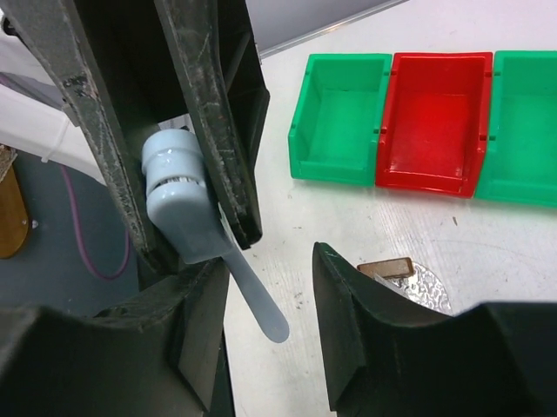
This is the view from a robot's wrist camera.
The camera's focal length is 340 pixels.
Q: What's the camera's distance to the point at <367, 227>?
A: 48.0 cm
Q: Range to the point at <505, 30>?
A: 51.4 cm
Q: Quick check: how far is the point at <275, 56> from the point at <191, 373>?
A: 64.5 cm
